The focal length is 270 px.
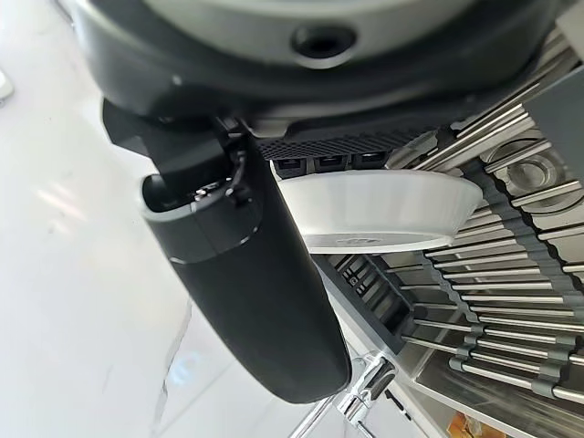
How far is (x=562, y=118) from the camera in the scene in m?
0.084

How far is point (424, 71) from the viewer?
0.147 feet

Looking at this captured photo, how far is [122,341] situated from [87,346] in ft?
0.150

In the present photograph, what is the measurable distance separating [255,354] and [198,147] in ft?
0.165

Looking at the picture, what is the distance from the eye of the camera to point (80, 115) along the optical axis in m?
0.433

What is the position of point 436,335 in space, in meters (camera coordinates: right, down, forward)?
(0.170, 0.126, 0.324)

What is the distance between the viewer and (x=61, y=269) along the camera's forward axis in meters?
0.397

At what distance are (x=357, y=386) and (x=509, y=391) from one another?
168 mm

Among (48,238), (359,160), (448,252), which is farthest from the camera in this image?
(48,238)

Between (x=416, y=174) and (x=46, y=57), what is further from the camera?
(x=46, y=57)

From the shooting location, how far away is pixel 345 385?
78 millimetres

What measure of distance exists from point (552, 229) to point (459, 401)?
0.741 ft

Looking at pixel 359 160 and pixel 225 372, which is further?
pixel 225 372

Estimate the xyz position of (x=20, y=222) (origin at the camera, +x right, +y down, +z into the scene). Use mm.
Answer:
(-394, -9, 390)

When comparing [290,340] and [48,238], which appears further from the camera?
[48,238]

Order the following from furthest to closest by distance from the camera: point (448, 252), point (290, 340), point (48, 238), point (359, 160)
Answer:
point (48, 238) → point (448, 252) → point (359, 160) → point (290, 340)

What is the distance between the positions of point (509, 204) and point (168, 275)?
1.427 feet

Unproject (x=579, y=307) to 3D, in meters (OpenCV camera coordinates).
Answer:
(0.199, 0.055, 0.187)

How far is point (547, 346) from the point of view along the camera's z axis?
8.20 inches

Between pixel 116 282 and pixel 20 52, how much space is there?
40.0 cm

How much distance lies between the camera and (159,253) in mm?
436

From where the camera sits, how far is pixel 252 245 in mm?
56

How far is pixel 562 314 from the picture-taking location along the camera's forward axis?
199mm
